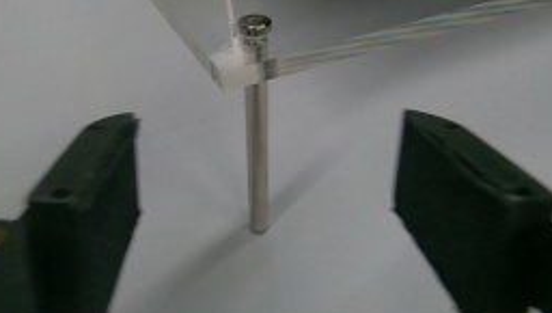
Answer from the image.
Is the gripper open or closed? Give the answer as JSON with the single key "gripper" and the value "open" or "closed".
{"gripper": "open"}
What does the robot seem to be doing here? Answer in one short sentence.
It seems to be lining up its gripper to grasp the thin upright rod in front of it.
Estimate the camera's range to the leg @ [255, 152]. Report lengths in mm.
around 132 mm
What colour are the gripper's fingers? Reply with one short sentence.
The gripper's fingers are black.
